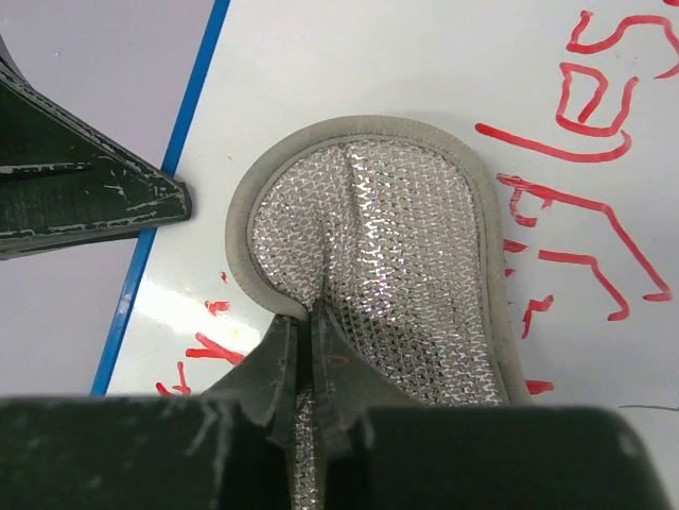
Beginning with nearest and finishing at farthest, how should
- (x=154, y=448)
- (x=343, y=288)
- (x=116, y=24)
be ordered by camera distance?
(x=154, y=448) < (x=343, y=288) < (x=116, y=24)

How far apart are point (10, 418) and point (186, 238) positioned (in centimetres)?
14.0

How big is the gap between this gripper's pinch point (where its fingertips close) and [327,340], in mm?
40

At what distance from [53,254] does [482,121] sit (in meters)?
0.441

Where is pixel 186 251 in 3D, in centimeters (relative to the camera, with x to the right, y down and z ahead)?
(-5.7, -0.1, 16.6)

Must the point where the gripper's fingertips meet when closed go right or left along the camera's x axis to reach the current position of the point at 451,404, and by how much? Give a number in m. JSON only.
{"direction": "right", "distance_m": 0.045}

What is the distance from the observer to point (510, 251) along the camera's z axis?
0.539 feet

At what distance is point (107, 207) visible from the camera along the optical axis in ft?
0.504

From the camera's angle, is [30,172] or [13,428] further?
[30,172]

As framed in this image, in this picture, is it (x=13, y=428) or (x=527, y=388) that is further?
(x=527, y=388)

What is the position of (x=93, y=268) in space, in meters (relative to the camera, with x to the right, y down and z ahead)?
(-0.254, 0.014, 0.457)

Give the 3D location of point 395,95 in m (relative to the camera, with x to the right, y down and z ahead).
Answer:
(0.020, -0.058, 0.169)

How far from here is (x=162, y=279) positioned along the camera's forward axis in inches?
6.56

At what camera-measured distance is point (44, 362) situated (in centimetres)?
44.6

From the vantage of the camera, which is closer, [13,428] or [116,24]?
[13,428]

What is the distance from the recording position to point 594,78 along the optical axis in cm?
16.3

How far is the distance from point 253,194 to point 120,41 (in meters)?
0.375

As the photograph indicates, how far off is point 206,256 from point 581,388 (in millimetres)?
141

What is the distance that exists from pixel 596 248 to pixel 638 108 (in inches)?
1.93

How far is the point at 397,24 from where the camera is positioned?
171 mm

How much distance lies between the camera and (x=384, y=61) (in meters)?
0.170

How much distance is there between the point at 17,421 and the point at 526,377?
0.535 ft

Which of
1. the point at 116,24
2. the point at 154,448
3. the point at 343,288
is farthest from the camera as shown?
the point at 116,24

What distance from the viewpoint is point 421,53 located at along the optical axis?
0.170 metres

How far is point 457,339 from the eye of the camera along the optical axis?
0.476ft

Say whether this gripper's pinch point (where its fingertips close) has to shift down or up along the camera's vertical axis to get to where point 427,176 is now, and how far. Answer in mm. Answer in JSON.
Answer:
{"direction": "up", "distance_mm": 44}

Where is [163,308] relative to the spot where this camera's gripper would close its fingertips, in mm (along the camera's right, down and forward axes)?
(-55, 1, 18)
